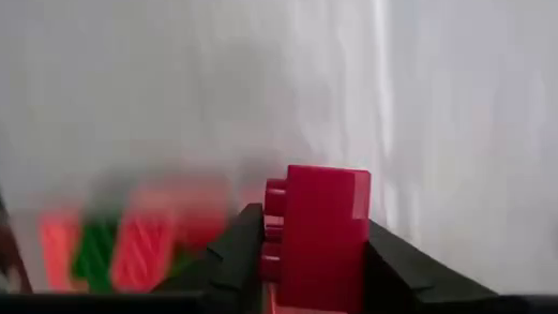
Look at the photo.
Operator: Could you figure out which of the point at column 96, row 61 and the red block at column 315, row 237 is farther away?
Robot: The point at column 96, row 61
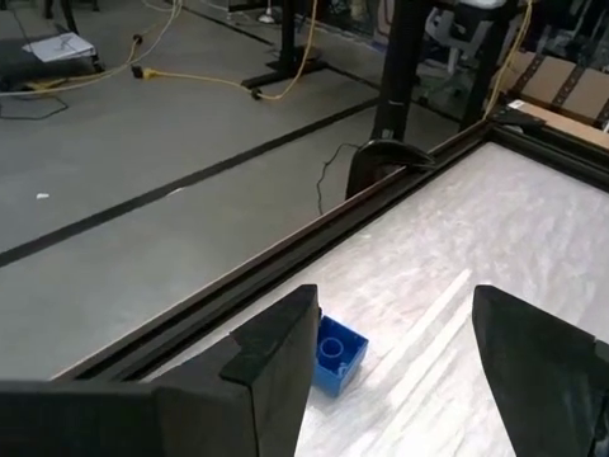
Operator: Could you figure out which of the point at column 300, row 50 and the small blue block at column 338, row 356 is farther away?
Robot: The point at column 300, row 50
